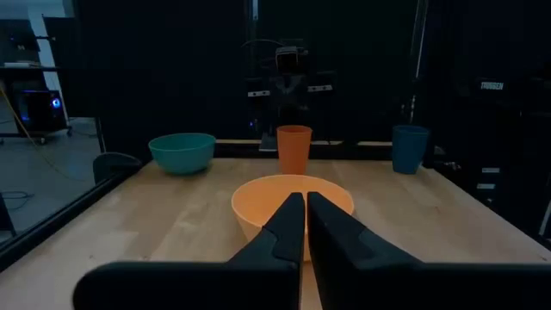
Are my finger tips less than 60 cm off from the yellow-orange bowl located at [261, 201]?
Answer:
Yes.
